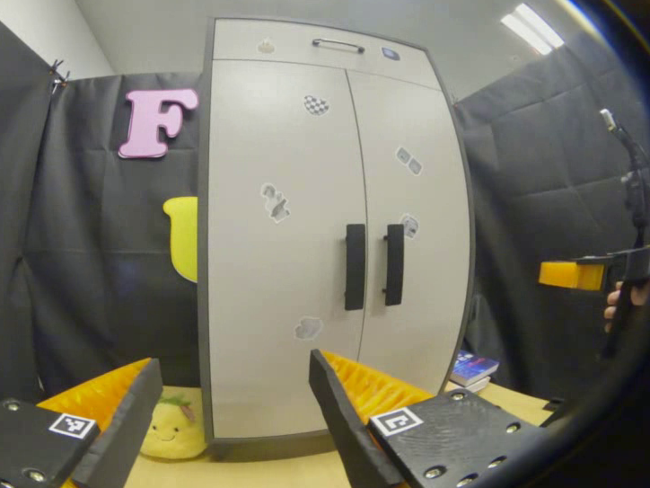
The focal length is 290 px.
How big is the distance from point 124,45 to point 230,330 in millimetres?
1745

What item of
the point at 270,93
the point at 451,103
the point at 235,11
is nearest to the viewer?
the point at 270,93

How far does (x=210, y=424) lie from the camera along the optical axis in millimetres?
363

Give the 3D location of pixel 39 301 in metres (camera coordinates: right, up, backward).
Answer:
(-0.635, -0.185, -0.405)

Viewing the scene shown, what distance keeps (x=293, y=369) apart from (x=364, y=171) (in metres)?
0.341

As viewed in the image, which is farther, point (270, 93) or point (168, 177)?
point (168, 177)

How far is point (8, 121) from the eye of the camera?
27.8 cm

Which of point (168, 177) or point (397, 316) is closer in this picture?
point (397, 316)

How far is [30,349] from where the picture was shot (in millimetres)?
353

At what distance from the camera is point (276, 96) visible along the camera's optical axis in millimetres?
356

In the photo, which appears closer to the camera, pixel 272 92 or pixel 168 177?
pixel 272 92

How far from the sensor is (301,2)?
94.5 centimetres

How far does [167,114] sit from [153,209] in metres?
0.308

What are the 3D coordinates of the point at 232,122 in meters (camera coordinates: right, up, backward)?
(-0.115, 0.185, -0.338)

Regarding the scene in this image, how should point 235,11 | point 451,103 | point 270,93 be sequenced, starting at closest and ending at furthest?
point 270,93, point 451,103, point 235,11

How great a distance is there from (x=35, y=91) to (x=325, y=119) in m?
0.752

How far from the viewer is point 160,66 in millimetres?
1192

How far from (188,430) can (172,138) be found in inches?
30.35

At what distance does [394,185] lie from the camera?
0.422 m

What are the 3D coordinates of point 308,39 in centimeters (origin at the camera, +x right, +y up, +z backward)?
(0.5, 38.4, -37.4)

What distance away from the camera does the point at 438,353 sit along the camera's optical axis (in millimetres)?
483

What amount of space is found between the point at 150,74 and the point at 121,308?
2.540ft

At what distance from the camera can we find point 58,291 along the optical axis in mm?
442
